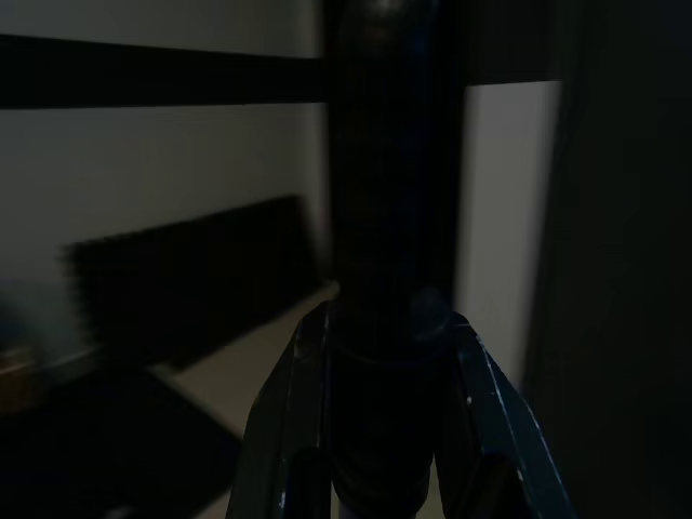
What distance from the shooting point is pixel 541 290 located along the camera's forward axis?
86.2cm

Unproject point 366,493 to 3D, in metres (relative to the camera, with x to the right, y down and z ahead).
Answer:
(0.003, 0.047, 0.087)

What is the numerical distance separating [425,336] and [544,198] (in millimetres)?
834

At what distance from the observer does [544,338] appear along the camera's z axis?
0.904 metres

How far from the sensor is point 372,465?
3.30 inches

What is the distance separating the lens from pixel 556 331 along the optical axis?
0.893 meters

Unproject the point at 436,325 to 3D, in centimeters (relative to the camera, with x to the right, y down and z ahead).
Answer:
(1.5, 1.1, 7.4)

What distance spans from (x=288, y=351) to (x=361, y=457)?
0.087ft

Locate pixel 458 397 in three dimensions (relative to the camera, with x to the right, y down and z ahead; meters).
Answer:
(0.018, 0.023, 0.072)

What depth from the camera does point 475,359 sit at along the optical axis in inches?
3.02

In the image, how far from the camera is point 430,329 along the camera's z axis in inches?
2.90

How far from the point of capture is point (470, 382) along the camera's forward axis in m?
0.072

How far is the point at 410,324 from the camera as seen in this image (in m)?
0.072

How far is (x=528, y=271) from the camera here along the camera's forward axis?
847mm
